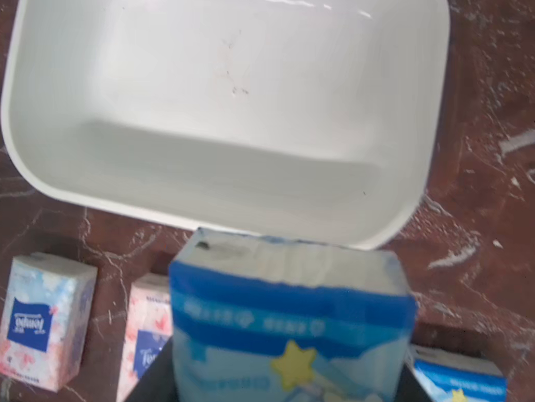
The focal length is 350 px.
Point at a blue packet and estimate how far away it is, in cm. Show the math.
Pixel: (294, 317)
Edge pixels: (173, 347), (406, 347)
Apparent size = 406 - 173 = 233 px
Real size: about 4.6 cm
Distance = focal length * real size / apparent size = 350 * 4.6 / 233 = 6.9 cm
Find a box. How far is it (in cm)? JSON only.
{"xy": [463, 383], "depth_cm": 20.6}
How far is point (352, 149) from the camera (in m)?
0.241
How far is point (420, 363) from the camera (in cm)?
21.3
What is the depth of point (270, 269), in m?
0.069
